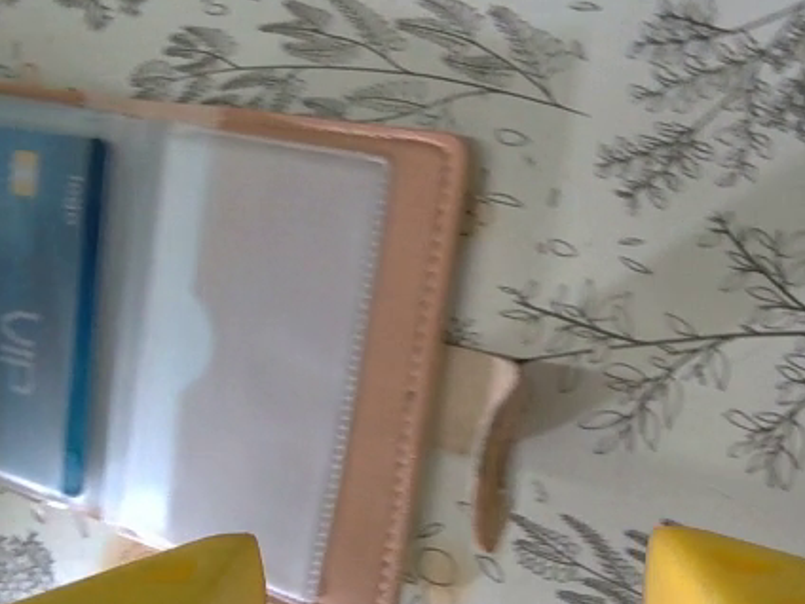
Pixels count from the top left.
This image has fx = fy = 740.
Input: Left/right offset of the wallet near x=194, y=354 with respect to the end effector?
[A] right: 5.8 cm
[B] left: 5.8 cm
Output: [B]
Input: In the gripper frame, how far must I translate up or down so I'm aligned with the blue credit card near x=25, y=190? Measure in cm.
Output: up: 1.7 cm
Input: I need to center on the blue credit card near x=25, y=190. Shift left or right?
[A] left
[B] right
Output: [A]
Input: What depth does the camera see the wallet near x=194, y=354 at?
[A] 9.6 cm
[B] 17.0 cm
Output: [B]
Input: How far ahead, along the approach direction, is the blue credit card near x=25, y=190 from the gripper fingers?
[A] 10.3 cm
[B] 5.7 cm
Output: [A]
